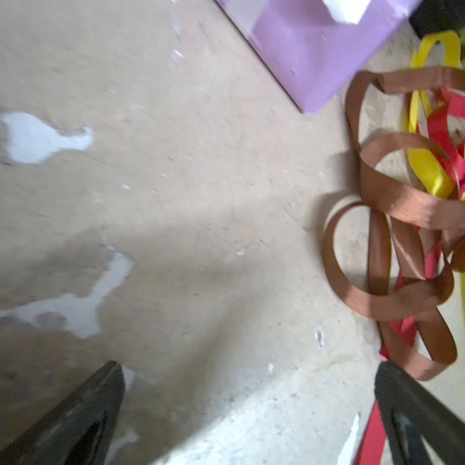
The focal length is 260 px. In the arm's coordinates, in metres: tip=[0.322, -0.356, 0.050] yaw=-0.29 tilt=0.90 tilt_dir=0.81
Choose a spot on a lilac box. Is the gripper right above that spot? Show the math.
Lilac box: at (313, 52)
Spot straight below the gripper: (216, 363)
Error right in the image ≈ 0.037 m
Error up in the image ≈ 0.160 m
Image right, in the arm's axes = (cos(yaw), sin(yaw)) = (cos(-0.29), sin(-0.29)) = (0.958, -0.286)
Image up, in the arm's axes = (-sin(yaw), cos(yaw)) = (0.286, 0.958)
Move = error right · image right + error up · image up = 0.037 · (0.958, -0.286) + 0.160 · (0.286, 0.958) = (0.081, 0.143) m
Target = tip + move = (0.322, -0.356) + (0.081, 0.143) = (0.403, -0.213) m
Distance to move = √(0.081² + 0.143²) = 0.164 m
Lined up (within 0.02 m)? 0.164 ≥ 0.02, so no
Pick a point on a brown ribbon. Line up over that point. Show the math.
Brown ribbon: at (429, 220)
Spot straight below the gripper: (216, 363)
Error right in the image ≈ 0.134 m
Error up in the image ≈ 0.079 m
Image right, in the arm's axes = (cos(yaw), sin(yaw)) = (cos(-0.29), sin(-0.29)) = (0.958, -0.286)
Image up, in the arm's axes = (-sin(yaw), cos(yaw)) = (0.286, 0.958)
Move = error right · image right + error up · image up = 0.134 · (0.958, -0.286) + 0.079 · (0.286, 0.958) = (0.151, 0.037) m
Target = tip + move = (0.322, -0.356) + (0.151, 0.037) = (0.473, -0.319) m
Distance to move = √(0.151² + 0.037²) = 0.155 m
Lined up to begin with (within 0.02 m)? 0.155 ≥ 0.02, so no
